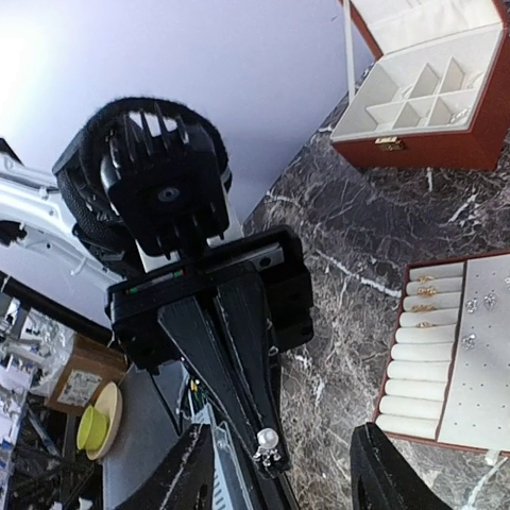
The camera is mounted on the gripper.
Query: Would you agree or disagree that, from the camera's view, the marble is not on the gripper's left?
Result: agree
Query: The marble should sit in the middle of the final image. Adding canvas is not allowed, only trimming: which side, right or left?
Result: left
